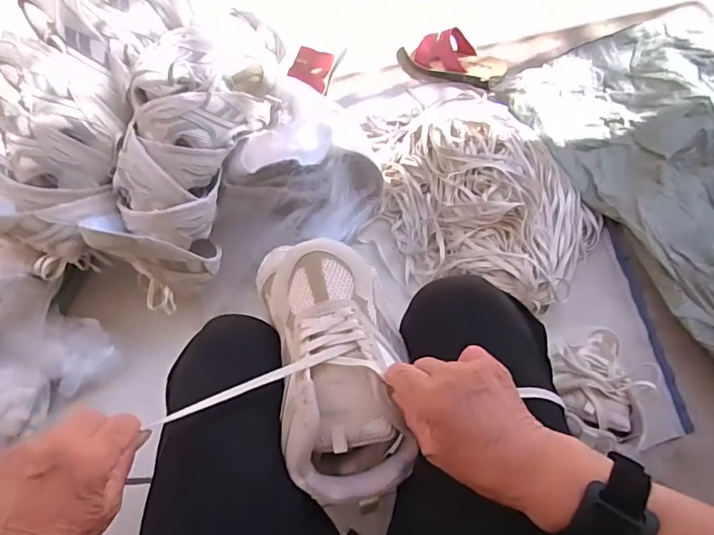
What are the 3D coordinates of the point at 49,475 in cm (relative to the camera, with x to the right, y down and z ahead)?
(-18.2, 12.3, 29.7)

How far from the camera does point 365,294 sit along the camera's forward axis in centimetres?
44.9

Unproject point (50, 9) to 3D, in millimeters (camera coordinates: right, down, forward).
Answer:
(-443, -373, 725)

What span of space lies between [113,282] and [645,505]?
82.0 cm

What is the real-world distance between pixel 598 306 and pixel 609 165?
285 millimetres

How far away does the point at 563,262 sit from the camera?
837 millimetres

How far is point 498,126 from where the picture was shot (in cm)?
94.1

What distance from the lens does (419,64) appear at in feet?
3.661

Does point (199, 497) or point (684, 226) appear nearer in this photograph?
point (199, 497)

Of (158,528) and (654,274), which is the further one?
(654,274)

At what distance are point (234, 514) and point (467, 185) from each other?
2.182ft

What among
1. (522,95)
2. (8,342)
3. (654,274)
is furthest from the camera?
(522,95)

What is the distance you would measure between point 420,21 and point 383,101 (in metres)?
0.225

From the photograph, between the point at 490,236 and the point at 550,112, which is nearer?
the point at 490,236

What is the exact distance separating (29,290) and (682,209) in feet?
3.573

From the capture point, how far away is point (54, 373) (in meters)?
0.796

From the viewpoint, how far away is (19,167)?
0.703 meters

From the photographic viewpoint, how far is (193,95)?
71.9 centimetres

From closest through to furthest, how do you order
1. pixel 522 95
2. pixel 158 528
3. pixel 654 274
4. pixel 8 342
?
pixel 158 528 → pixel 8 342 → pixel 654 274 → pixel 522 95

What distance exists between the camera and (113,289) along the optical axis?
0.853m

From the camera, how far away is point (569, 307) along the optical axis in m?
0.918

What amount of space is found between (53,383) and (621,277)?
0.974 metres

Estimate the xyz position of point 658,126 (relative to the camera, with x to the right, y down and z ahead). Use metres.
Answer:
(0.575, -0.269, 0.960)
